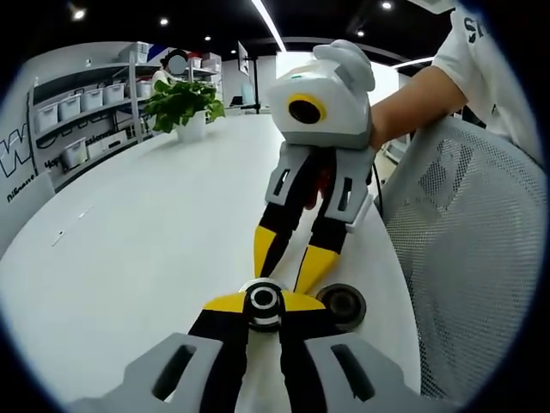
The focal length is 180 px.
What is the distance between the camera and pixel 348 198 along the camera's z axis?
0.410ft

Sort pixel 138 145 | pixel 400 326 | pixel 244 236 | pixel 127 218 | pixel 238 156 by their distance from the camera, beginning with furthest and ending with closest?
pixel 138 145 > pixel 238 156 > pixel 127 218 > pixel 244 236 > pixel 400 326

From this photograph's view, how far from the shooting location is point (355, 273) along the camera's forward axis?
0.156 metres

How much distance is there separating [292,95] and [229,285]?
15.7cm

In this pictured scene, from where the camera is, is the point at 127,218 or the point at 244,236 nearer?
the point at 244,236

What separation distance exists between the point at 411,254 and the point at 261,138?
586 millimetres

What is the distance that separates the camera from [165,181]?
34.5 centimetres

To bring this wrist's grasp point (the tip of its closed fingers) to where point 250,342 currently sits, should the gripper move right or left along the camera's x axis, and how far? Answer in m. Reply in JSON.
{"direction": "left", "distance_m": 0.019}

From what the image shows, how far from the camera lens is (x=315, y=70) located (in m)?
0.090

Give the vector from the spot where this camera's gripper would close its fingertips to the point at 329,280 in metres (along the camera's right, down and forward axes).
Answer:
(0.050, 0.007, 0.036)

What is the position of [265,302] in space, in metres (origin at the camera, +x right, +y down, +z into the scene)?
(-0.005, 0.068, 0.120)

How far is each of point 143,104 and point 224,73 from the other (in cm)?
364.5

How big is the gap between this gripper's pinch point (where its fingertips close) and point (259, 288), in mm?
15

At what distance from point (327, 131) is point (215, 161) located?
1.198ft

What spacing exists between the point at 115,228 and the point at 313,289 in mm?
294

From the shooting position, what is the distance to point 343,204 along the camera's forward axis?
4.96 inches

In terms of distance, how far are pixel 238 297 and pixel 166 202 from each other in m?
0.238

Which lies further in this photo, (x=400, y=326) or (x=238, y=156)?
(x=238, y=156)

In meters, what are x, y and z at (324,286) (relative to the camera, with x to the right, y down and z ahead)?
(0.047, 0.068, 0.148)

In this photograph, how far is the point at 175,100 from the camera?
548mm

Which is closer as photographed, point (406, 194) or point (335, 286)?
point (335, 286)

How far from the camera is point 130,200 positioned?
11.15 inches

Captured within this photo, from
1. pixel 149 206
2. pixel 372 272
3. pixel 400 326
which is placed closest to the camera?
pixel 400 326

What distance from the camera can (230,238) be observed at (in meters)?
0.201

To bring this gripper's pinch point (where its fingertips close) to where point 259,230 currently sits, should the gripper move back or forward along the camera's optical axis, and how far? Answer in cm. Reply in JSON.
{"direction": "forward", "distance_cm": 3.8}

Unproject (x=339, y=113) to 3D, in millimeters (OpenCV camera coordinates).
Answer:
(44, -63, 101)

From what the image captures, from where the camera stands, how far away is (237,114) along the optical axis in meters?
1.822
